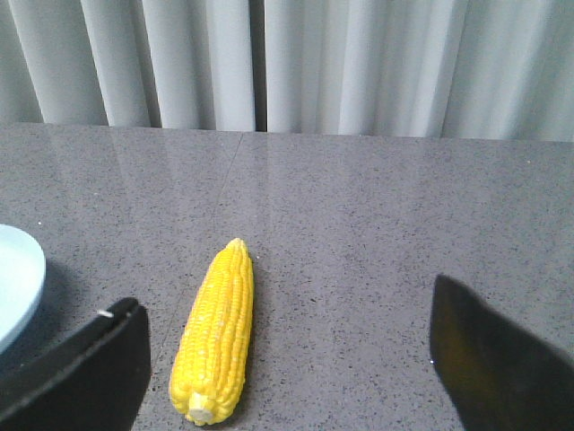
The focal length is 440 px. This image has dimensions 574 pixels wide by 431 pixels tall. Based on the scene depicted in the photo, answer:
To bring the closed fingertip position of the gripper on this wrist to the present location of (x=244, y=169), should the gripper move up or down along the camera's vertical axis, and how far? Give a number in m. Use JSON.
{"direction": "up", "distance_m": 0.082}

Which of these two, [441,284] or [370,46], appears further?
[370,46]

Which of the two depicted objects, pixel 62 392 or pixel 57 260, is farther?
pixel 57 260

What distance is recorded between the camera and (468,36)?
24.61 inches

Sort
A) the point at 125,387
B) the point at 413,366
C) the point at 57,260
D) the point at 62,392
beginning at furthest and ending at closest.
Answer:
1. the point at 57,260
2. the point at 413,366
3. the point at 125,387
4. the point at 62,392

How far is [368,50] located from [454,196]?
0.24 meters

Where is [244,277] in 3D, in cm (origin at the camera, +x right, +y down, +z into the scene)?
(-3.4, 6.2, 38.2)

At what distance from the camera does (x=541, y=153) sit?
0.65 meters

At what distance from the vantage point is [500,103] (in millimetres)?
663

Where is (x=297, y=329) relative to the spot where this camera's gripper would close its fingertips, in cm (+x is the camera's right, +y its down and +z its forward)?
(0.8, 7.5, 26.6)

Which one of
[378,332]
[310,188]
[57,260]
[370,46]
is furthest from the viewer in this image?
[370,46]

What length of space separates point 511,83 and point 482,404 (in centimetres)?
65.3

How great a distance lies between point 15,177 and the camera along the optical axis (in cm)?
59.4

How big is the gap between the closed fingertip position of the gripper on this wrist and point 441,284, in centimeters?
4.0

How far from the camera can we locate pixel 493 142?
68.0 cm

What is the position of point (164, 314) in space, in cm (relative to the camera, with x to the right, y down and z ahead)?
(-10.7, 9.8, 39.6)

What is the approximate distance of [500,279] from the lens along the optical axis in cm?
43.2

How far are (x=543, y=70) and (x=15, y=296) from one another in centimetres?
71.4

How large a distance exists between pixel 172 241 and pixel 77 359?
1.337 feet

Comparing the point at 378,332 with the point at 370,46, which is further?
the point at 370,46

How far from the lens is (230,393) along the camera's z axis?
29.5 cm

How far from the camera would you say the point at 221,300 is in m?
0.35

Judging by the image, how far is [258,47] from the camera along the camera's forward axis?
661 millimetres

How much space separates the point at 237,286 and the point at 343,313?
10.2cm

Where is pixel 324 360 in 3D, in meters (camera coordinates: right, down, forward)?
(0.032, 0.125, 0.357)

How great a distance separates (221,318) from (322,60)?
0.46m

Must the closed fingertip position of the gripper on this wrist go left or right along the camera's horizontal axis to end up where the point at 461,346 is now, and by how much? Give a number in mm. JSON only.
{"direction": "right", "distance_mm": 37}
